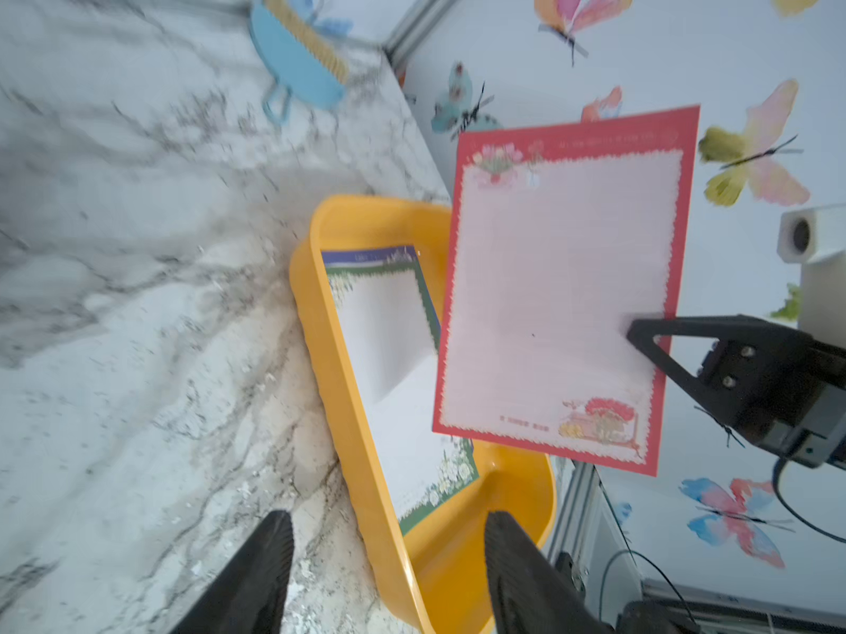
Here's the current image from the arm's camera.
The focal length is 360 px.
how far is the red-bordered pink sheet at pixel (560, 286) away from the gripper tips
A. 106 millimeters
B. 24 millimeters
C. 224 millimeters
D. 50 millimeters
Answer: C.
